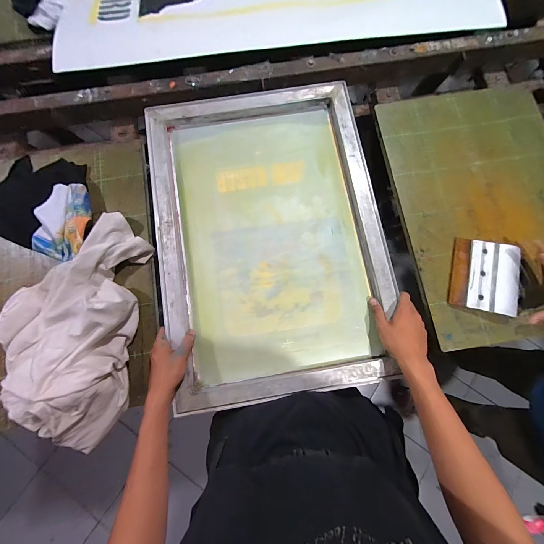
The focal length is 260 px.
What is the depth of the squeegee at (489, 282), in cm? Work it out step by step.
Opposite edges: (490, 241), (482, 311)
Actual size ≈ 14.8 cm
Size in the image = √((490 - 482)² + (311 - 241)²) = 70 px
Distance = focal length · actual size / size in the image = 260 · 14.8 / 70 = 55.0 cm
